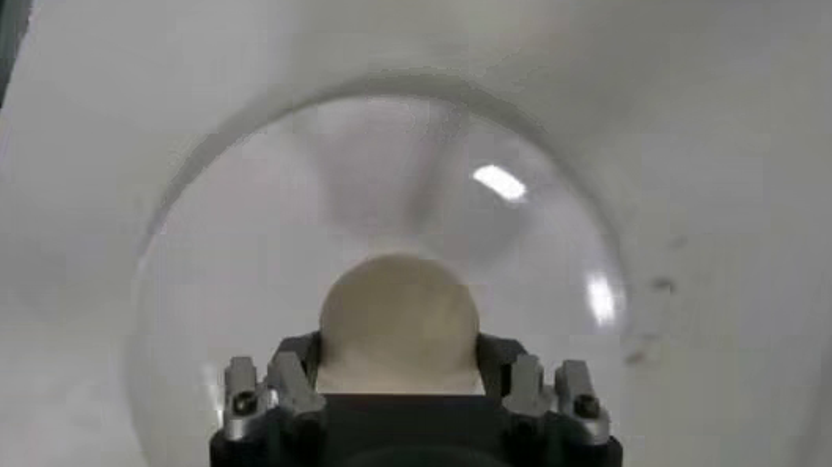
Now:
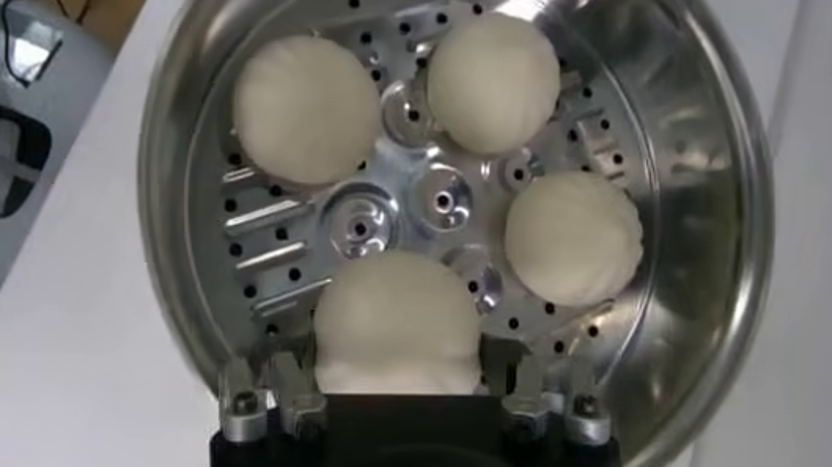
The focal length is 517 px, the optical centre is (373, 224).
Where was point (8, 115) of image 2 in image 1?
out of view
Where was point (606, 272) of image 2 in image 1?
out of view
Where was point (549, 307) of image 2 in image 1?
out of view
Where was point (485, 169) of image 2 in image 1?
out of view
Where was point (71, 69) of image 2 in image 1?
out of view
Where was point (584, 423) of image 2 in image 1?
on the gripper
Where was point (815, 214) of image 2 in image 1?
out of view
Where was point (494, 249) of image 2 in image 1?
out of view
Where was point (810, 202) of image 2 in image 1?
out of view
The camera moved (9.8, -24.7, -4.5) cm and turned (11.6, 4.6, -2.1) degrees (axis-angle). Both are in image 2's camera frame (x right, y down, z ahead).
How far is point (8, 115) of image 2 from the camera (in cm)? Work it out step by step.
In image 1: out of view, so can't triangulate
Depth by eye ≈ 83.2 cm
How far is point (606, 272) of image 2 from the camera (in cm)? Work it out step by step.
In image 1: out of view, so can't triangulate
Depth by eye ≈ 26.3 cm
